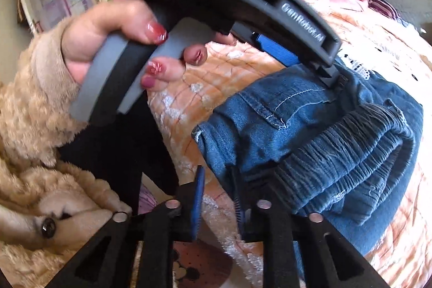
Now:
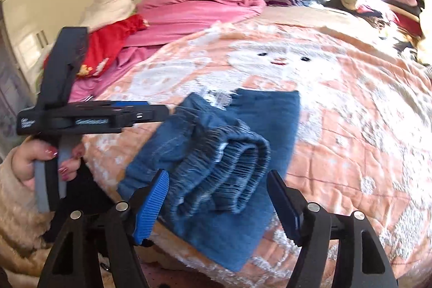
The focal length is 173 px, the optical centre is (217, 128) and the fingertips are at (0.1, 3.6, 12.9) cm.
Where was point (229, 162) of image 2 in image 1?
[377, 158]
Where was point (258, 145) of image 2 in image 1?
[404, 144]
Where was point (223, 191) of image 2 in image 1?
[363, 192]
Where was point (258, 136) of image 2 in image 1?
[412, 133]
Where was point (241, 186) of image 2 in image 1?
[379, 191]
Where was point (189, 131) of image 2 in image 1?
[331, 93]
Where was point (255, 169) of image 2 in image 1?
[391, 172]
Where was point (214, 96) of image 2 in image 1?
[351, 63]
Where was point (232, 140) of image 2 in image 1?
[391, 130]
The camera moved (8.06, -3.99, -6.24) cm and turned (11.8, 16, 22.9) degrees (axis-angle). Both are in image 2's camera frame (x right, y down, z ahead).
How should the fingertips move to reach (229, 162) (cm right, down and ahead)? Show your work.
Same point in image 1: (377, 158)
Lens distortion: too large to triangulate
Depth by eye ≈ 16.3 cm
Right of the camera = (x − centre x) × depth ÷ focal length = (229 − 217) × 16.3 ÷ 173 = 1.1 cm
Down from the camera = (y − centre y) × depth ÷ focal length = (162 − 128) × 16.3 ÷ 173 = 3.2 cm
From the fingertips = (right, down, depth) − fingertips = (1.1, 3.2, 16.3) − (0.1, 3.6, 12.9) = (1.0, -0.4, 3.4) cm
Would the fingertips close on that exact spot? no
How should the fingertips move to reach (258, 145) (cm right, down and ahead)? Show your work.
Same point in image 1: (404, 144)
Lens distortion: too large to triangulate
Depth by eye ≈ 17.5 cm
Right of the camera ≈ 4.3 cm
Down from the camera ≈ 1.8 cm
From the fingertips = (right, down, depth) − fingertips = (4.3, 1.8, 17.5) − (0.1, 3.6, 12.9) = (4.2, -1.8, 4.6) cm
Would the fingertips close on that exact spot? no
